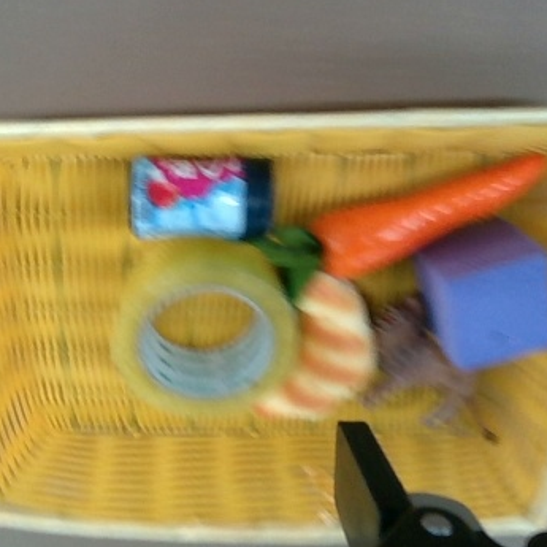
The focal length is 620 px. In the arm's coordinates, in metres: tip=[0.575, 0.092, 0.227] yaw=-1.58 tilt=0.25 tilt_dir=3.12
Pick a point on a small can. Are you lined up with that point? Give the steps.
Small can: pixel (183, 197)
Spot straight below the gripper: (178, 199)
Gap right in the picture ~ 0.003 m
Gap up in the picture ~ 0.000 m
Picture right, in the arm's axes = (cos(yaw), sin(yaw)) = (cos(-1.58), sin(-1.58)) = (-0.009, -1.000)
Picture up, in the arm's axes = (-sin(yaw), cos(yaw)) = (1.000, -0.009)
Move = gap right * picture right + gap up * picture up = 0.003 * (-0.009, -1.000) + 0.000 * (1.000, -0.009) = (0.000, -0.003) m
New position = tip + move = (0.575, 0.092) + (0.000, -0.003) = (0.575, 0.089) m
Length of the move = sqrt(0.000**2 + (-0.003)**2) = 0.003 m
Lined up (within 0.02 m)? 0.003 < 0.02, so yes
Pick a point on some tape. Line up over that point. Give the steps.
Tape: pixel (189, 281)
Spot straight below the gripper: (178, 199)
Gap right in the picture ~ 0.005 m
Gap up in the picture ~ -0.049 m
Picture right, in the arm's axes = (cos(yaw), sin(yaw)) = (cos(-1.58), sin(-1.58)) = (-0.009, -1.000)
Picture up, in the arm's axes = (-sin(yaw), cos(yaw)) = (1.000, -0.009)
Move = gap right * picture right + gap up * picture up = 0.005 * (-0.009, -1.000) + (-0.049) * (1.000, -0.009) = (-0.049, -0.005) m
New position = tip + move = (0.575, 0.092) + (-0.049, -0.005) = (0.526, 0.087) m
Length of the move = sqrt((-0.049)**2 + (-0.005)**2) = 0.049 m
Lined up before the move (within 0.02 m)? 0.049 >= 0.02, so no
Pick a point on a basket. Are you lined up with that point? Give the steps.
Basket: pixel (30, 249)
Spot straight below the gripper: (178, 199)
Gap right in the picture ~ -0.098 m
Gap up in the picture ~ -0.050 m
Picture right, in the arm's axes = (cos(yaw), sin(yaw)) = (cos(-1.58), sin(-1.58)) = (-0.009, -1.000)
Picture up, in the arm's axes = (-sin(yaw), cos(yaw)) = (1.000, -0.009)
Move = gap right * picture right + gap up * picture up = -0.098 * (-0.009, -1.000) + (-0.050) * (1.000, -0.009) = (-0.049, 0.098) m
New position = tip + move = (0.575, 0.092) + (-0.049, 0.098) = (0.526, 0.190) m
Length of the move = sqrt((-0.049)**2 + 0.098**2) = 0.110 m
Lined up (within 0.02 m)? 0.110 >= 0.02, so no
